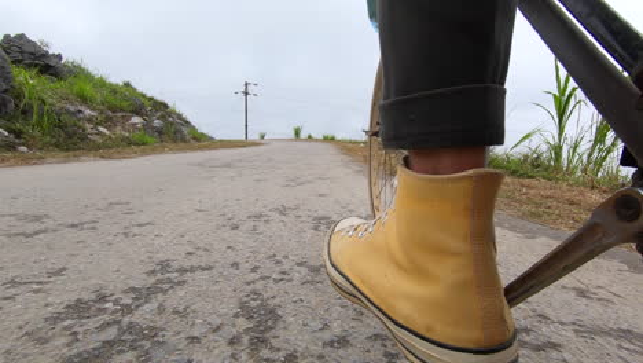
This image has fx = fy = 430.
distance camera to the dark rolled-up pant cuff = 55.7 cm
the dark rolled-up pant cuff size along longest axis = 16.0 cm
